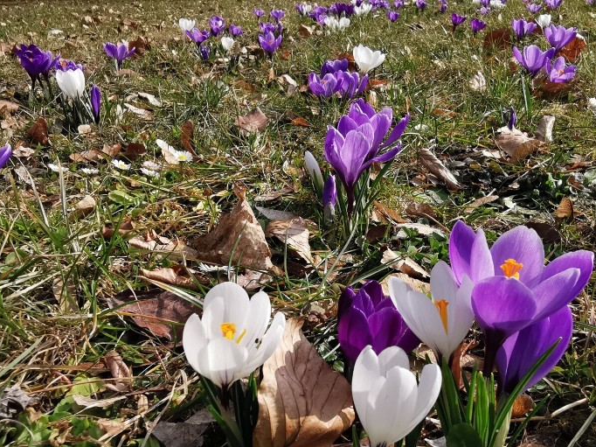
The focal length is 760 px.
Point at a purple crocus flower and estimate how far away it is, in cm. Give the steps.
Location: (513, 281)
Edges: (453, 272), (581, 289)
Apparent size = √((581 − 453)² + (289 − 272)²) = 129 px
Real size ≈ 5.6 cm
Distance from the camera = focal length × real size ÷ apparent size = 760 × 5.6 ÷ 129 = 33.0 cm
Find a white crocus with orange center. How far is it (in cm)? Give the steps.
Location: (232, 334)
Edges: (198, 373), (266, 293)
Apparent size = √((266 − 198)² + (373 − 293)²) = 105 px
Real size ≈ 4.6 cm
Distance from the camera = focal length × real size ÷ apparent size = 760 × 4.6 ÷ 105 = 33.3 cm
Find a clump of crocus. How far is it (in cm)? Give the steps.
Location: (362, 148)
Edges: (348, 233), (374, 109)
Apparent size = √((374 − 348)² + (233 − 109)²) = 127 px
Real size ≈ 8.9 cm
Distance from the camera = focal length × real size ÷ apparent size = 760 × 8.9 ÷ 127 = 53.3 cm
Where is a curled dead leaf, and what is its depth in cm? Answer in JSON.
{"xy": [299, 401], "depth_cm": 37.0}
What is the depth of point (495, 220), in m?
0.619
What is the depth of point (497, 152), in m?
0.731
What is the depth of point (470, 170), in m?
0.712
